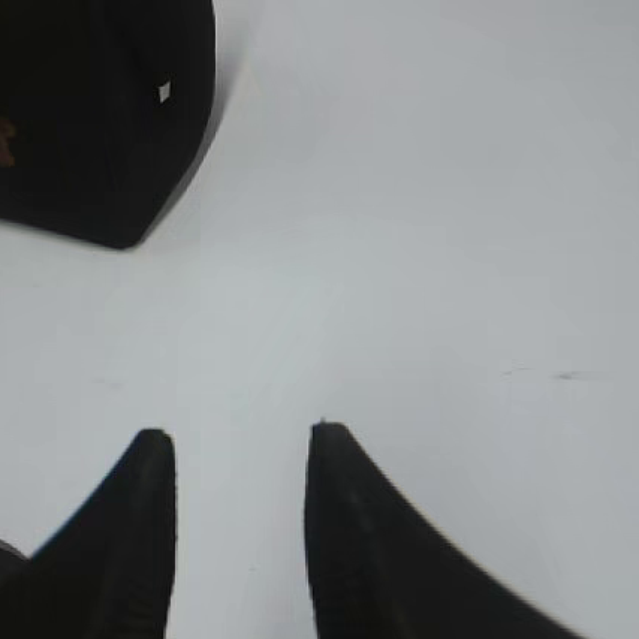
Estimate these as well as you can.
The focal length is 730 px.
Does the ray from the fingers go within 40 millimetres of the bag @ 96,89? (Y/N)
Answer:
N.
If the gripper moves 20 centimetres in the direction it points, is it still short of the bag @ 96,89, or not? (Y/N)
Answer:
Y.
